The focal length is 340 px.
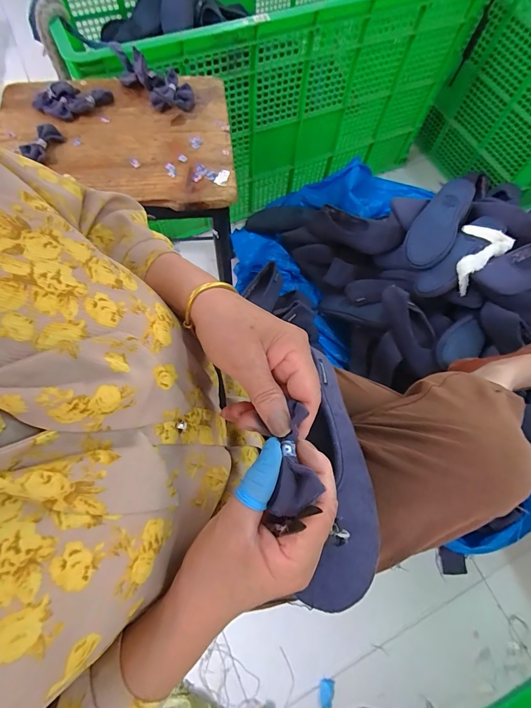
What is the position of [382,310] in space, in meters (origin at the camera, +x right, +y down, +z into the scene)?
(0.305, -0.115, 0.884)

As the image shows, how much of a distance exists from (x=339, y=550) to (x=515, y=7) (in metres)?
1.36

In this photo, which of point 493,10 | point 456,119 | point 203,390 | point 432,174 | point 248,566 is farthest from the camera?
point 432,174

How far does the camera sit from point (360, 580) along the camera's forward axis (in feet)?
0.93

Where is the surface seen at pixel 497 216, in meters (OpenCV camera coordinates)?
(0.560, -0.331, 0.817)

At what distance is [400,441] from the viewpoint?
13.98 inches

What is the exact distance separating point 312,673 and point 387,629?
0.20 metres

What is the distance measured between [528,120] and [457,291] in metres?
0.64

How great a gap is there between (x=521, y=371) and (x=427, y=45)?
888mm

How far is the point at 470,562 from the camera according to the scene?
83.1cm

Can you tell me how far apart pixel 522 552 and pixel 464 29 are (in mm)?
1347

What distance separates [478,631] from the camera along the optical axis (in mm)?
787

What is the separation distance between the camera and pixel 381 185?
124.1 cm

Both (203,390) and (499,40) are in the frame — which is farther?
(499,40)

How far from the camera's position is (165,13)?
1027 mm

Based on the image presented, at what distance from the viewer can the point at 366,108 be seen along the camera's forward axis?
0.99 m

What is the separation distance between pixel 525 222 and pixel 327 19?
628 mm

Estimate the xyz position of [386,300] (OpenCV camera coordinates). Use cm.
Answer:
(30.7, -13.6, 86.2)

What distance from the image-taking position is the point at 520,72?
965 mm

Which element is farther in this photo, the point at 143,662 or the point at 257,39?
the point at 257,39

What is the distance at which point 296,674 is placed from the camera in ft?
2.43

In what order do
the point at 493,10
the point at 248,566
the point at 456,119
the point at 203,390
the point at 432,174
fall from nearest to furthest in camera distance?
the point at 248,566 → the point at 203,390 → the point at 493,10 → the point at 456,119 → the point at 432,174
